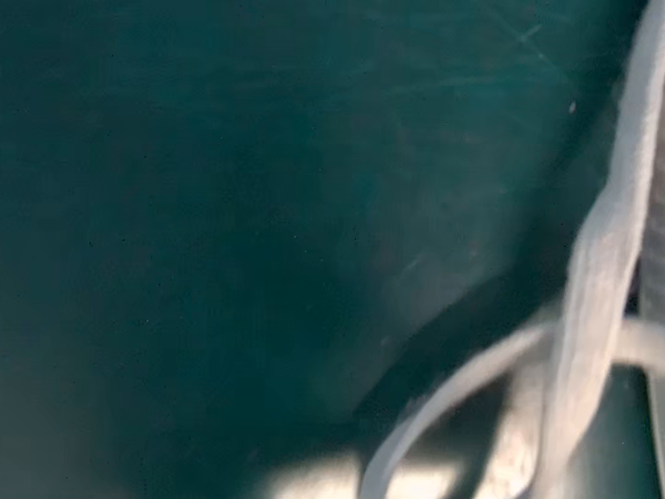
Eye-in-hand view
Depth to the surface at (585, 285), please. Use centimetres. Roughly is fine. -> 9 cm
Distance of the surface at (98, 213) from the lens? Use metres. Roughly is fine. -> 0.10 m
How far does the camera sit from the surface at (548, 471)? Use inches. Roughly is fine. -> 4 in
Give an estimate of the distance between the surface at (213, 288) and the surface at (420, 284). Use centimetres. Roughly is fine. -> 3 cm
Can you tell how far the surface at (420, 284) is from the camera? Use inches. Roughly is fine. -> 4 in
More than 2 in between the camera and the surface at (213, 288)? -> Yes
